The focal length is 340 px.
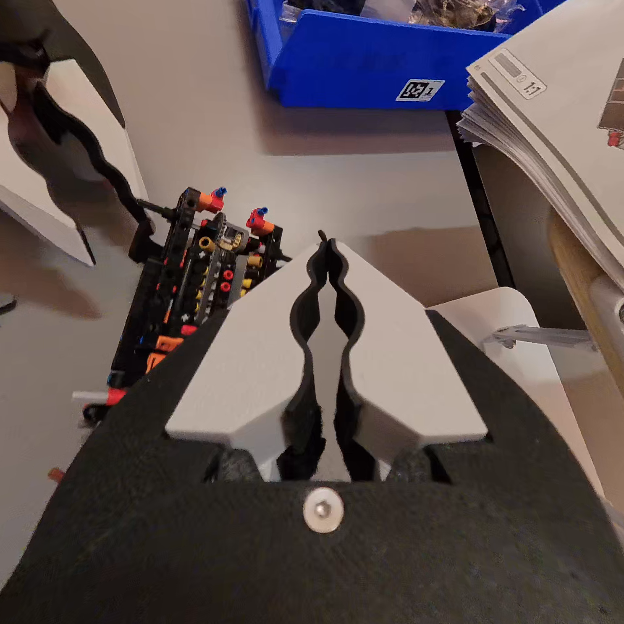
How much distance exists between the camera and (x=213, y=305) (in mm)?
220

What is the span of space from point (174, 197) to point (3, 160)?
0.370 ft

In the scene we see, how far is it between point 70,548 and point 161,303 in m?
0.167

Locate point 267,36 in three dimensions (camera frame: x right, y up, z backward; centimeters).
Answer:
(-3.6, 22.4, -25.1)

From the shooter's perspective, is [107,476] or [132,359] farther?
[132,359]

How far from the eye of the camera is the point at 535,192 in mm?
363

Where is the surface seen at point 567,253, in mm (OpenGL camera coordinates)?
(120, 28, -150)

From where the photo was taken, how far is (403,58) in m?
0.257

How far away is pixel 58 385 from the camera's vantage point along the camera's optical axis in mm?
233

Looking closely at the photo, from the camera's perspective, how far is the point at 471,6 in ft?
0.883

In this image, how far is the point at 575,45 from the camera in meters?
0.150

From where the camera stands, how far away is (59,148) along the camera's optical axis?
0.251 metres

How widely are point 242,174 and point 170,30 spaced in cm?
15.3

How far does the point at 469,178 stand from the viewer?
346mm

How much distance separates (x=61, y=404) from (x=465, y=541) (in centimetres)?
25.8

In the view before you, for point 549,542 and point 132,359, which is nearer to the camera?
point 549,542

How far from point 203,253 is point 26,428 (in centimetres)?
15.2

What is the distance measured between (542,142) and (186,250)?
205 mm

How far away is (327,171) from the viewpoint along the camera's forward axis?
0.304m

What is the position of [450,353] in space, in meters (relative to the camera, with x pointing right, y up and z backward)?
(0.034, -0.009, -0.081)
